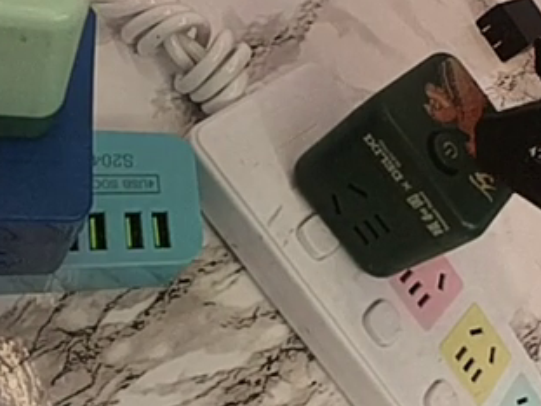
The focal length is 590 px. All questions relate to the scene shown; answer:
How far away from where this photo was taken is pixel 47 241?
132 mm

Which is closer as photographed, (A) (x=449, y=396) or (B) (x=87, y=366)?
(B) (x=87, y=366)

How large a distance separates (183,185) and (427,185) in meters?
0.083

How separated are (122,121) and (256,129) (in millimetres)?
57

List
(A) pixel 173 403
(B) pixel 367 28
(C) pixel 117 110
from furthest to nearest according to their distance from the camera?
(B) pixel 367 28, (C) pixel 117 110, (A) pixel 173 403

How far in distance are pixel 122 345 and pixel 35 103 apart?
0.391 ft

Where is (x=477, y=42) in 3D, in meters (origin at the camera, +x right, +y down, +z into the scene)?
(0.137, -0.111, 0.371)

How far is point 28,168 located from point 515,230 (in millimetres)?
280

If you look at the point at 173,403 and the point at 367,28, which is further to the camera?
the point at 367,28

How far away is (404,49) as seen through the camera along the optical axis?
0.331 metres

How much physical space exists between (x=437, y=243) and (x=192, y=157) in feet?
0.295

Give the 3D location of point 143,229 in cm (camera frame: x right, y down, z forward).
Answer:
(-4.2, 0.8, 19.1)

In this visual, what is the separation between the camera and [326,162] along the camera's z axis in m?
0.202

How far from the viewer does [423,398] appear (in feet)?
0.709

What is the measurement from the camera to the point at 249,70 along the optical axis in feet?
0.902

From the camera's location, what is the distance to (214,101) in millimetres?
245

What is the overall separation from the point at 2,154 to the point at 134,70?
13.7 cm

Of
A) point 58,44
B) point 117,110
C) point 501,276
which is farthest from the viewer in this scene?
point 501,276

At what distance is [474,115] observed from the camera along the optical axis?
0.643 feet

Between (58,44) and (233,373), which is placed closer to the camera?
(58,44)

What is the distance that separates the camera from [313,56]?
297mm

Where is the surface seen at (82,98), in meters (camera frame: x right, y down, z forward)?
(-0.044, -0.025, 0.131)

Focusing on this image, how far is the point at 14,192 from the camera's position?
0.118m
